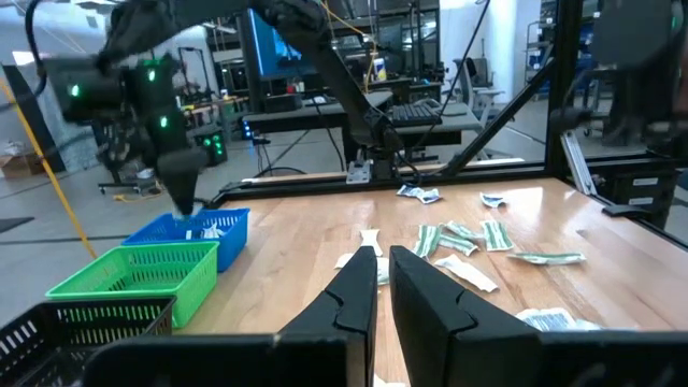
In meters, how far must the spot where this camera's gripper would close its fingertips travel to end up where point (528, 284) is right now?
0.35

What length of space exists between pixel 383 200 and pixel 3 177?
5.65 m

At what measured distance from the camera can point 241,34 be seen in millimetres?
1097

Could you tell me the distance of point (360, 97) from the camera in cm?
67.4

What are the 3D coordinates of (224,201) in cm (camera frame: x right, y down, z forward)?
(-28.0, 1.0, 79.3)

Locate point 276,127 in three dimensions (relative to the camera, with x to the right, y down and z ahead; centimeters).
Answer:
(-24.5, -24.4, 121.7)

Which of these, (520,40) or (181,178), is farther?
(520,40)

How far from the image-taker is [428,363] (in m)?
0.07

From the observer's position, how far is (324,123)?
3.795 ft

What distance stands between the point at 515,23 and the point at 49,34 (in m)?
4.84

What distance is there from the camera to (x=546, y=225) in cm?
52.6

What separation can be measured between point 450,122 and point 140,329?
38.73 inches

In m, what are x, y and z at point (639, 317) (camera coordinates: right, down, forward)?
(0.277, 0.114, 0.326)

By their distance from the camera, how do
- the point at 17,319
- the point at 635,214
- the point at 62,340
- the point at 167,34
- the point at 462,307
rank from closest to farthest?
the point at 462,307 → the point at 17,319 → the point at 62,340 → the point at 167,34 → the point at 635,214

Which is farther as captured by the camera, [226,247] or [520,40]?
[520,40]

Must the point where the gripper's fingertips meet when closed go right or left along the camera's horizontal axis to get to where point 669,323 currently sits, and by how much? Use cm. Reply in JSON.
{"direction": "right", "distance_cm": 28.5}

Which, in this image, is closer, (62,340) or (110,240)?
(62,340)

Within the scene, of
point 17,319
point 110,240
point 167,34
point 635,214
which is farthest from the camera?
point 110,240

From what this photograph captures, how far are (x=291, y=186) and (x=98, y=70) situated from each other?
0.46 meters

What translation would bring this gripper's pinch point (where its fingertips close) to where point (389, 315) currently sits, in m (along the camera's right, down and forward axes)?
(0.035, 0.107, 0.262)

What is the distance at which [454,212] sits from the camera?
1.987 ft

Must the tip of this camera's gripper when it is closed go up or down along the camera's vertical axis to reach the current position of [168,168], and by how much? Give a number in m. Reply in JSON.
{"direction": "up", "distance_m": 0.053}

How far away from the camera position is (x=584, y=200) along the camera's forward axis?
0.60 m

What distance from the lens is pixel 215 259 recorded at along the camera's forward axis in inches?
17.48

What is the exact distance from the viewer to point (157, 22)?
0.42 metres

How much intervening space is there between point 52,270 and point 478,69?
4.15 m

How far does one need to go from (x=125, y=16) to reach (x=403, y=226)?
46.9cm
